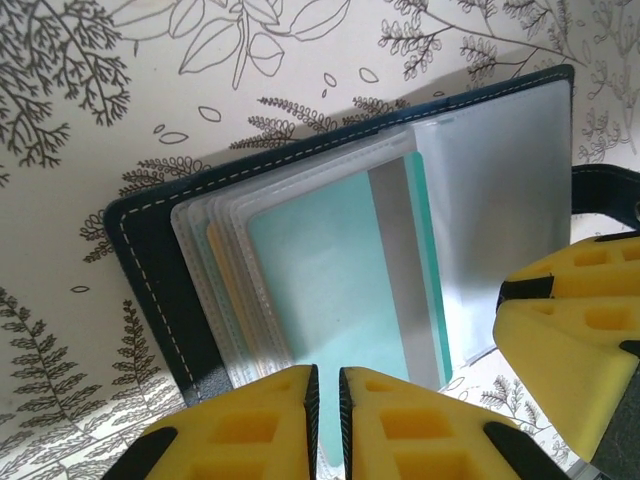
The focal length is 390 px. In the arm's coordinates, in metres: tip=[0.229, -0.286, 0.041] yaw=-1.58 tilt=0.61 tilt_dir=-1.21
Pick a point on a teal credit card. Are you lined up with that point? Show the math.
Teal credit card: pixel (345, 250)
Going straight down, the gripper lands at: (304, 359)
Gap right in the picture ≈ 0.014 m
Gap up in the picture ≈ 0.028 m
Picture right, in the arm's axes = (cos(yaw), sin(yaw)) = (cos(-1.58), sin(-1.58)) = (-0.009, -1.000)
Picture up, in the arm's axes = (-sin(yaw), cos(yaw)) = (1.000, -0.009)
Move = gap right * picture right + gap up * picture up = 0.014 * (-0.009, -1.000) + 0.028 * (1.000, -0.009) = (0.028, -0.014) m
Target = tip + move = (0.229, -0.286) + (0.028, -0.014) = (0.257, -0.300) m
Length of the move = sqrt(0.028^2 + (-0.014)^2) = 0.031 m
Lined up (within 0.02 m)? 0.031 >= 0.02, so no
